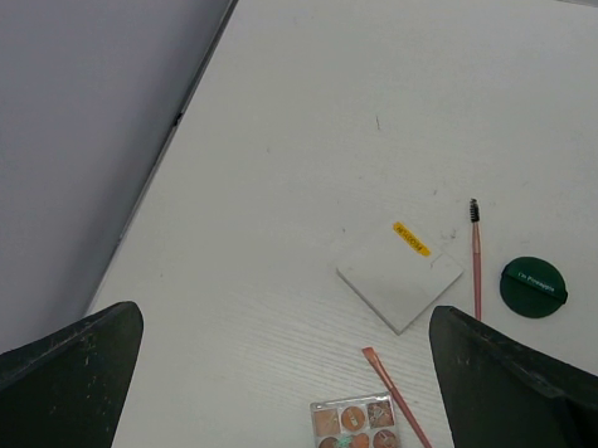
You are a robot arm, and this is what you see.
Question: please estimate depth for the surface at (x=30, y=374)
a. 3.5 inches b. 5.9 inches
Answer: a.

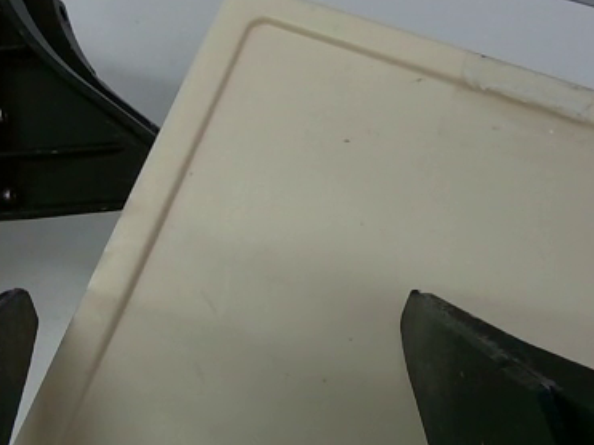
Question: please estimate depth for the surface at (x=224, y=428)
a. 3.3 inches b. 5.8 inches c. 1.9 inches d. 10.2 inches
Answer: b.

